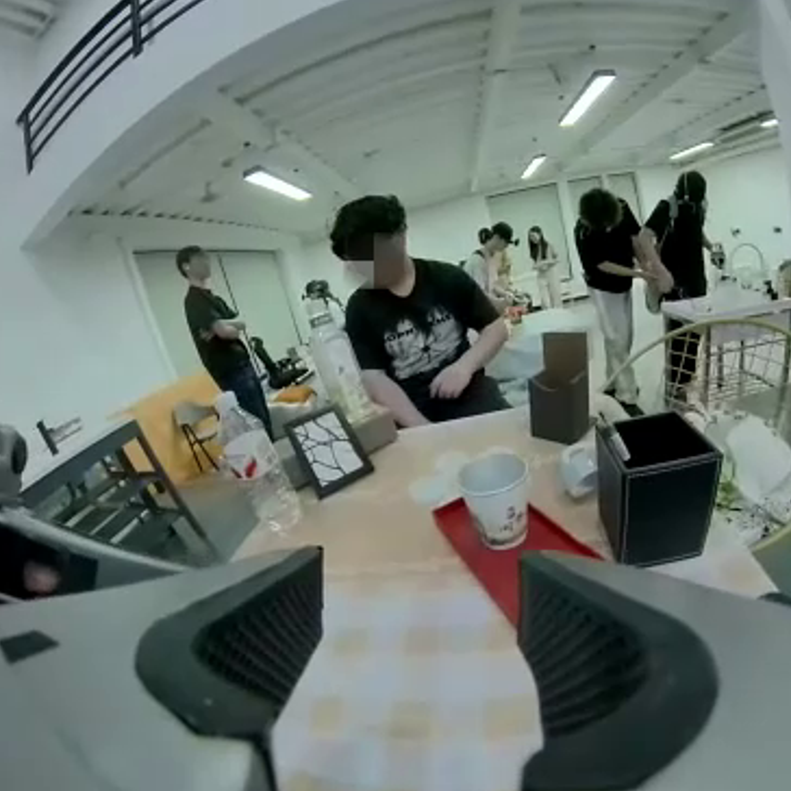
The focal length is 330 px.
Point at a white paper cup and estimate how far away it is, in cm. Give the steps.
Location: (492, 481)
Edge pixels: (493, 453), (493, 546)
Apparent size = 546 - 453 = 93 px
True size ≈ 9.9 cm
Depth = focal length × true size / apparent size = 330 × 9.9 / 93 = 35.1 cm
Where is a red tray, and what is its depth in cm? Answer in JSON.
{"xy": [492, 568], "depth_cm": 30.6}
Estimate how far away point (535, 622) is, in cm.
7.9
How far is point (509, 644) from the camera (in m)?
0.225
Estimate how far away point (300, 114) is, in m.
2.159
